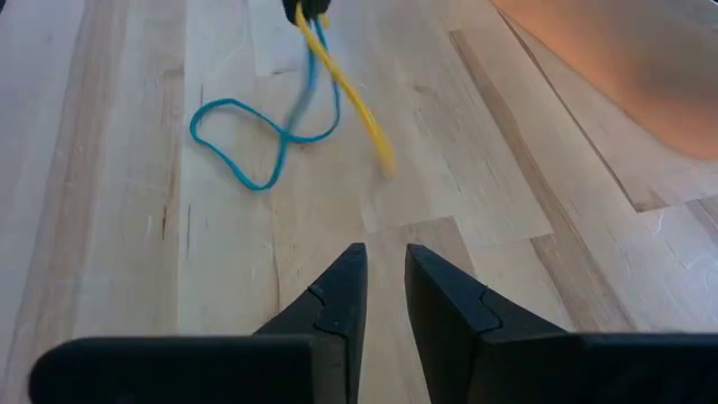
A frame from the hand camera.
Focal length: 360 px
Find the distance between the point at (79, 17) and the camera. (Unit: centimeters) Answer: 27.2 centimeters
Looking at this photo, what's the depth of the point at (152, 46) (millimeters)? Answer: 252 millimeters
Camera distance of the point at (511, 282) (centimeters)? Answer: 16.2 centimeters
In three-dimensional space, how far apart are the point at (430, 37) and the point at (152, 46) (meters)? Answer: 0.192 meters
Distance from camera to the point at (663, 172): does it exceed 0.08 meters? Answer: yes
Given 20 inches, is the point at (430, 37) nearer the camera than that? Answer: yes
